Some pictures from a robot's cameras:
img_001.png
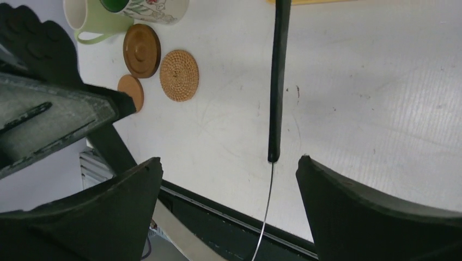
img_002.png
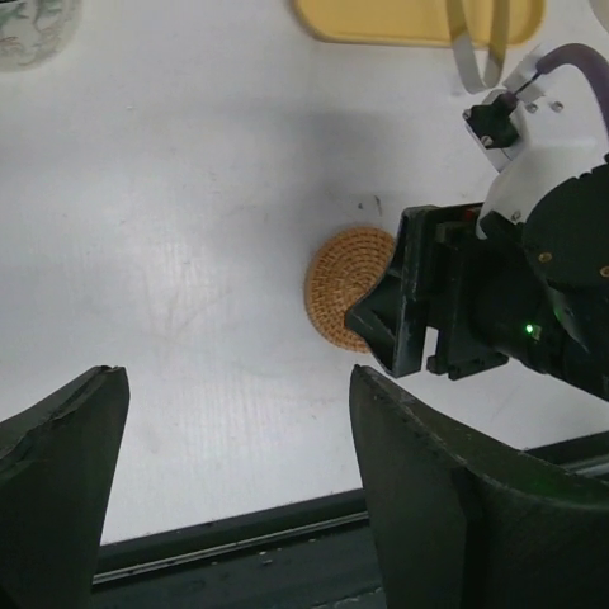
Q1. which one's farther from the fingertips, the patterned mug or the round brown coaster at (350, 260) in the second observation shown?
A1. The round brown coaster

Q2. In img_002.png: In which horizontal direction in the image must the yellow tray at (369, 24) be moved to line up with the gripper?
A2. Left

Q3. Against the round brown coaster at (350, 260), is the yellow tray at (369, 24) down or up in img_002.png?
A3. Up

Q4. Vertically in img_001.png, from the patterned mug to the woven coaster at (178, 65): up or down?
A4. Down

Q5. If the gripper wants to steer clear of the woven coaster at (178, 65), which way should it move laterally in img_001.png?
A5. Right

